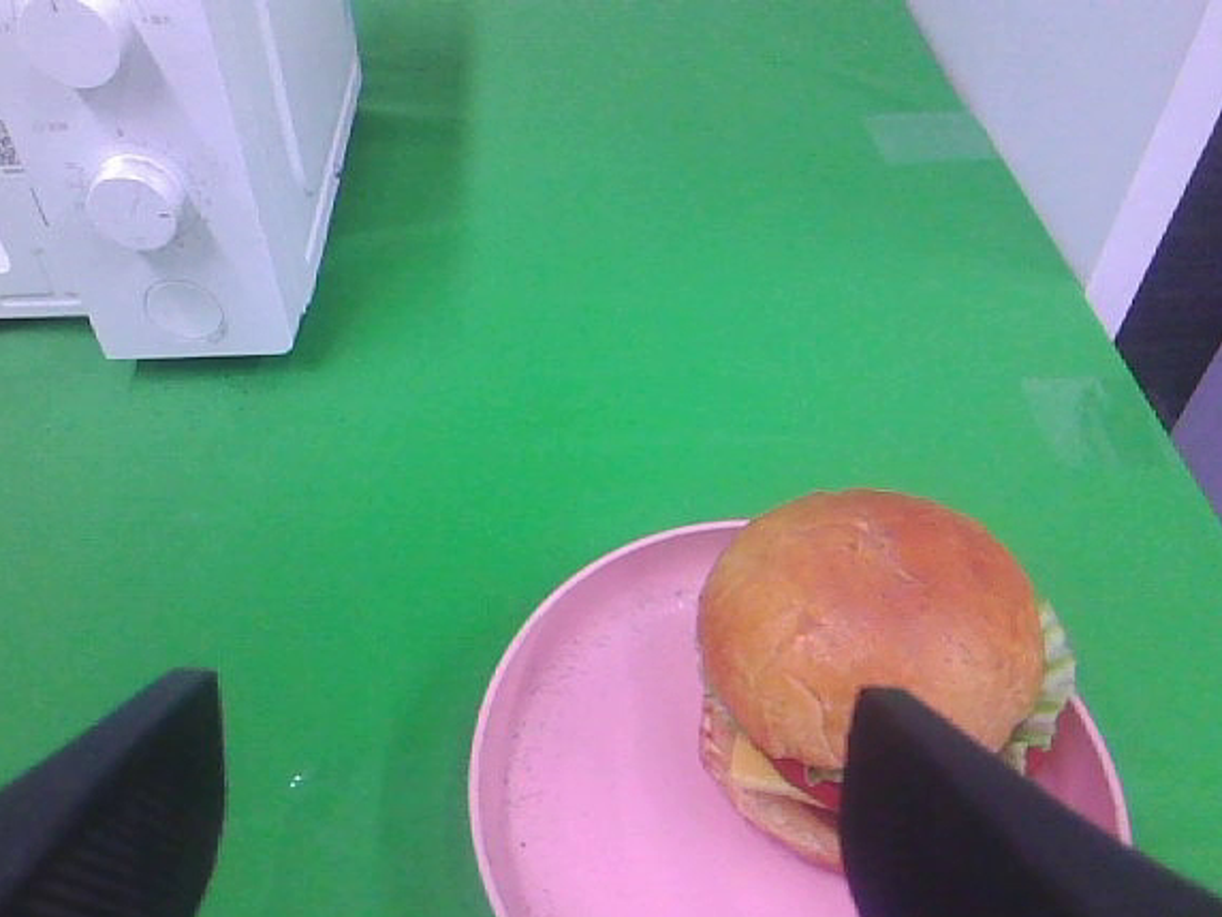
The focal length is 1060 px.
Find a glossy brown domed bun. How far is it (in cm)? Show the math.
Pixel: (866, 620)
Opposite edges: (699, 645), (1036, 605)
Apparent span = √((1036 − 699)² + (645 − 605)²) = 339 px
True span ≈ 9.8 cm
Depth = focal length × true span / apparent span = 1060 × 9.8 / 339 = 30.6 cm
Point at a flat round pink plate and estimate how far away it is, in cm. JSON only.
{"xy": [609, 858], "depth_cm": 35.6}
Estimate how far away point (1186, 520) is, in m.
0.44
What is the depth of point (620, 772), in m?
0.38
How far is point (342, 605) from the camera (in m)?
0.43
